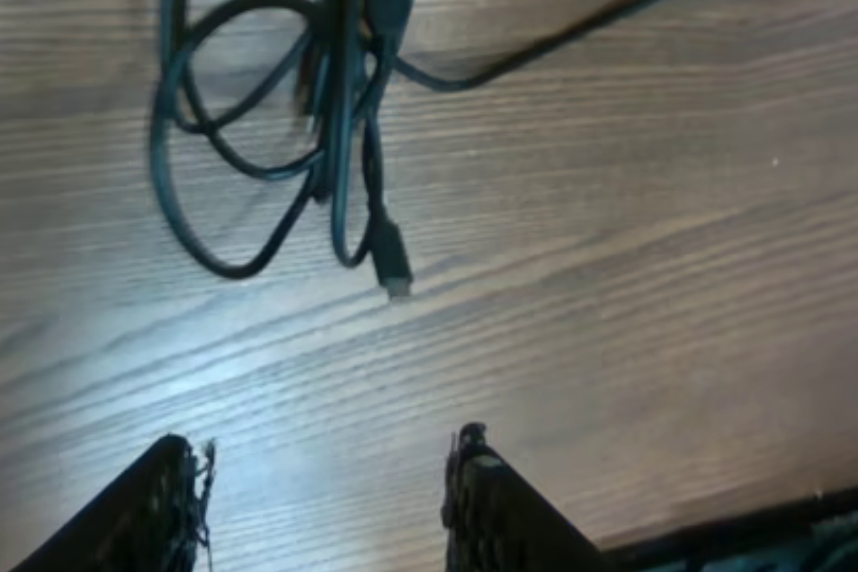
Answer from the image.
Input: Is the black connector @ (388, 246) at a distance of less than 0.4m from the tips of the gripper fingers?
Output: Yes.
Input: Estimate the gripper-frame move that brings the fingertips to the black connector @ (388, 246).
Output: 0.024m right, 0.065m down, 0.193m forward.
